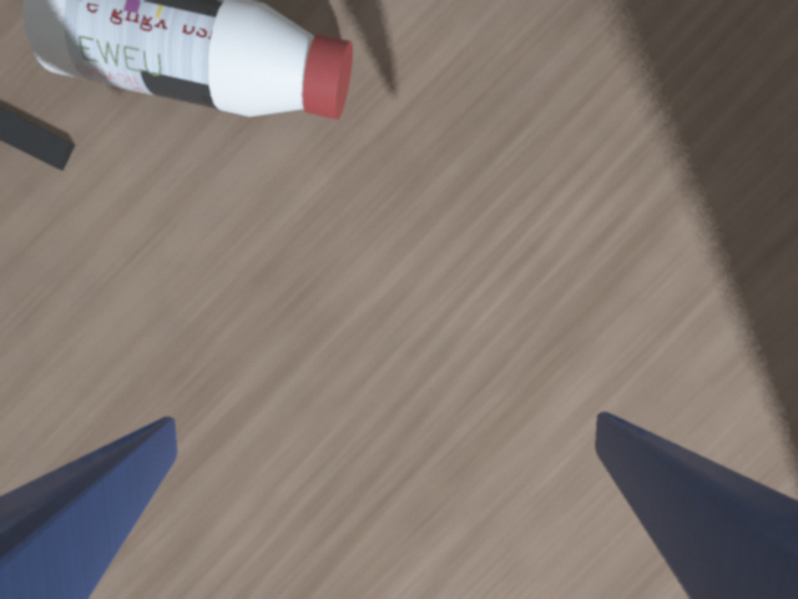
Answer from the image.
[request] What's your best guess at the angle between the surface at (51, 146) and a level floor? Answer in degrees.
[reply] 0°
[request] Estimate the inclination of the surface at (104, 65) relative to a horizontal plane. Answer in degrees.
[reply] 56°
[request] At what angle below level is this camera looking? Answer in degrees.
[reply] 88°
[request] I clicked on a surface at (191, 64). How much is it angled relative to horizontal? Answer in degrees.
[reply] 33°
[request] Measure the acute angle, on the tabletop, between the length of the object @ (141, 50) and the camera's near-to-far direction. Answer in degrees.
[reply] 74°
